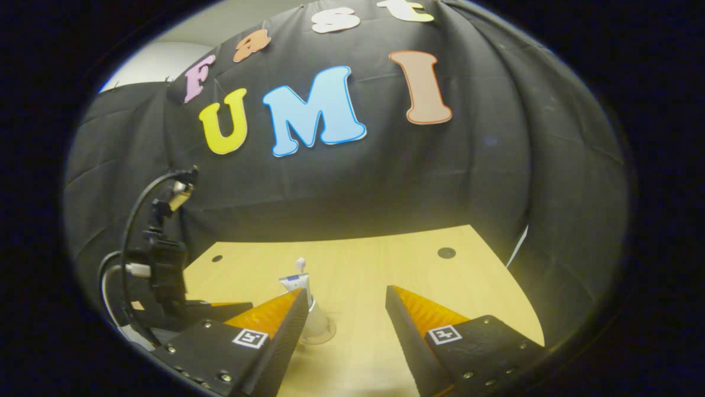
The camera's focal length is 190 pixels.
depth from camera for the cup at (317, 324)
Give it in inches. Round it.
Approximately 11 inches.
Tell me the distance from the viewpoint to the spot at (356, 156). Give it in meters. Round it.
0.60 meters.
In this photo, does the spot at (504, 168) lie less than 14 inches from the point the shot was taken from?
No.
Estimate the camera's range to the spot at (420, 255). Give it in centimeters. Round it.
52 centimeters, roughly.
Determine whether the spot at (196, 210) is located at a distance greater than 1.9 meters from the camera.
No.
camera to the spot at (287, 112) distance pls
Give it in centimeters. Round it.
Around 61 centimeters.
